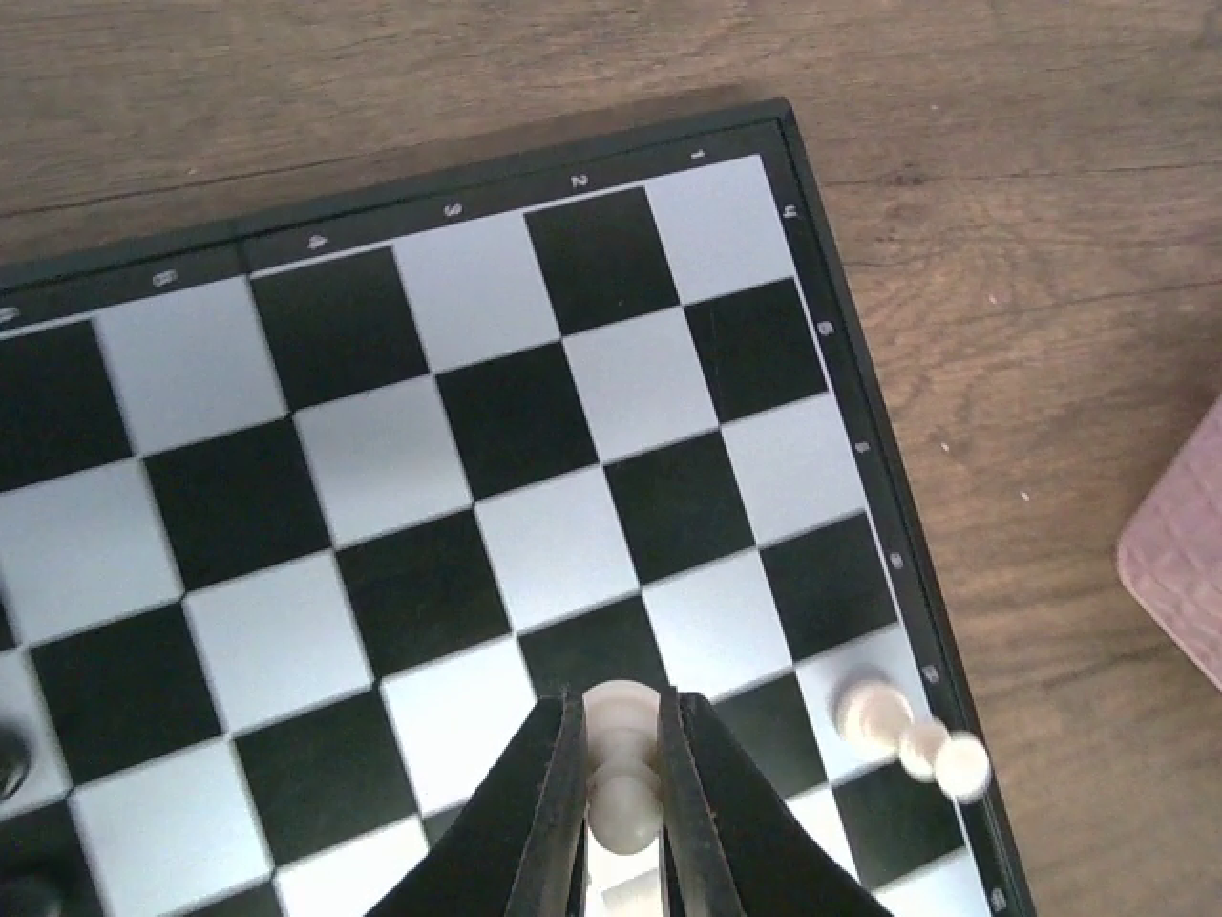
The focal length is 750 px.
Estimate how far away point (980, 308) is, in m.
0.224
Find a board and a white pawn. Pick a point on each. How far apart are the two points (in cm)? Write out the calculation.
Board: pixel (384, 467), depth ≈ 17.0 cm
White pawn: pixel (621, 707), depth ≈ 9.6 cm
Gap in the image plane ≈ 6.2 cm
Depth gap = 17.0 - 9.6 = 7.4 cm
Distance = √(gap in the image plane² + depth gap²) = √(6.2² + 7.4²) = 9.7 cm
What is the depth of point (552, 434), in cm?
17.8
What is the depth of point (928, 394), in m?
0.219
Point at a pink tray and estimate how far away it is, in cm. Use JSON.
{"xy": [1169, 558], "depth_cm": 21.2}
